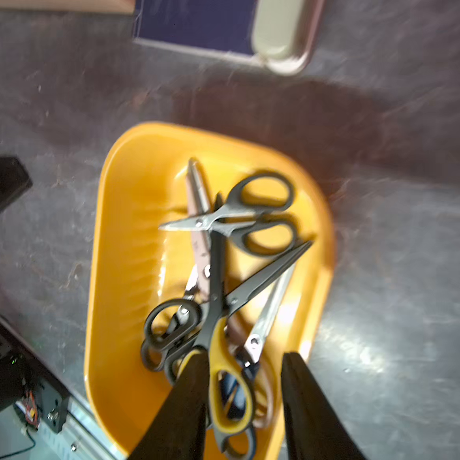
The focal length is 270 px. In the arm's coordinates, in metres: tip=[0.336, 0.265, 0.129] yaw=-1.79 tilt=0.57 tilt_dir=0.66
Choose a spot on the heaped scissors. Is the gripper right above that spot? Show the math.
Heaped scissors: at (216, 274)
Where the gripper would land: (312, 277)
Error right in the image ≈ -0.077 m
Error up in the image ≈ -0.005 m
Image right, in the arm's axes = (cos(yaw), sin(yaw)) = (cos(-1.79), sin(-1.79)) = (-0.217, -0.976)
Image up, in the arm's axes = (-sin(yaw), cos(yaw)) = (0.976, -0.217)
Move = error right × image right + error up × image up = -0.077 × (-0.217, -0.976) + (-0.005) × (0.976, -0.217) = (0.012, 0.076) m
New position = tip + move = (0.336, 0.265) + (0.012, 0.076) = (0.348, 0.341) m
Distance to move = √(0.012² + 0.076²) = 0.077 m
Lined up (within 0.02 m)? 0.077 ≥ 0.02, so no
